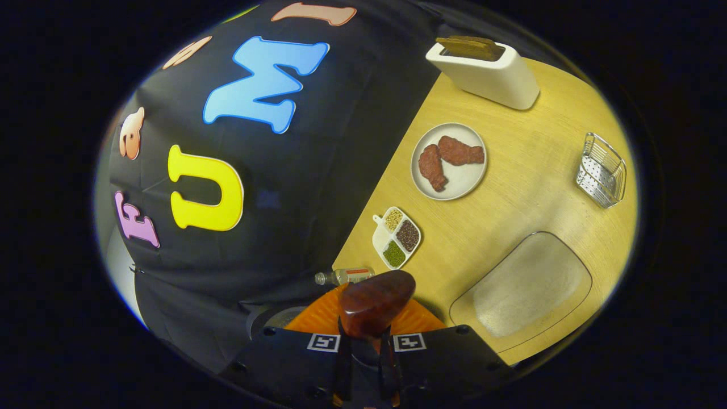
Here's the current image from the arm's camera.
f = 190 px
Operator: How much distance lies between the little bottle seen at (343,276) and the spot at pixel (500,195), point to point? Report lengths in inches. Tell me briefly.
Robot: Straight line: 18.6 in.
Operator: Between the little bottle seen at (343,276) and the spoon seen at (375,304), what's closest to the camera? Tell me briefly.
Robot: The spoon, by the look of it.
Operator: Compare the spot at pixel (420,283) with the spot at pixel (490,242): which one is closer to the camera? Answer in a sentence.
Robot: That would be the spot at pixel (490,242).
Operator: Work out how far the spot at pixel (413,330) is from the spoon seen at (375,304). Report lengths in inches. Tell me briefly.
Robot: Approximately 1.3 in.
